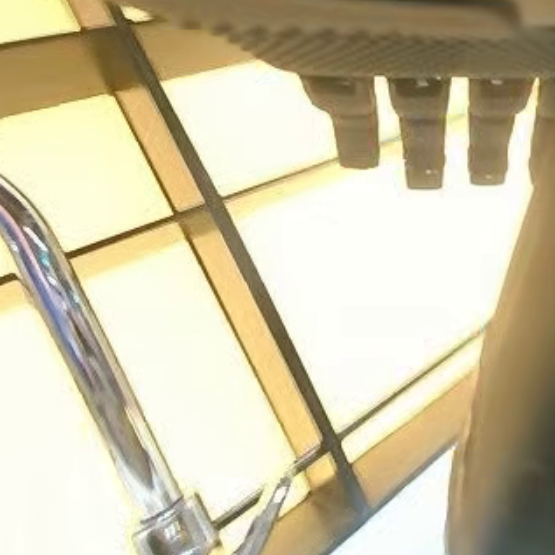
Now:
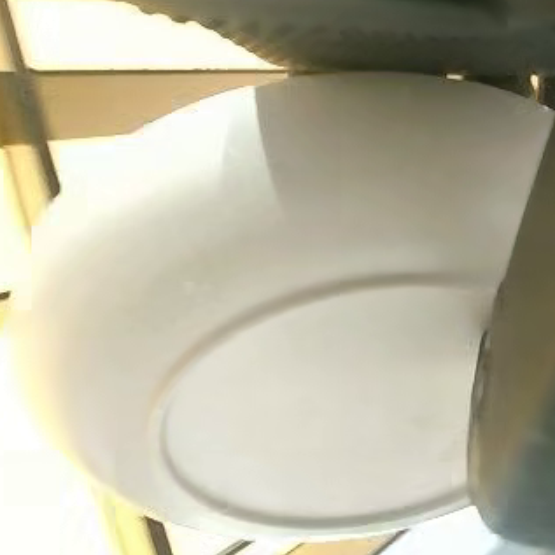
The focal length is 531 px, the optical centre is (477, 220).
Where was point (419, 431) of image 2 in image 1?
hidden
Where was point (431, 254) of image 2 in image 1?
out of view
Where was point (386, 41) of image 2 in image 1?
on the gripper
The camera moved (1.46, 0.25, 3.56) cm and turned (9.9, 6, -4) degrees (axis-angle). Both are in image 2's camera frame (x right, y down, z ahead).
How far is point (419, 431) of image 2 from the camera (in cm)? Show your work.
Same point in image 1: hidden, so can't triangulate
Depth by eye ≈ 13.8 cm
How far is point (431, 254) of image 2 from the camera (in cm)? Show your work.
Same point in image 1: out of view, so can't triangulate
Depth by eye ≈ 9.6 cm
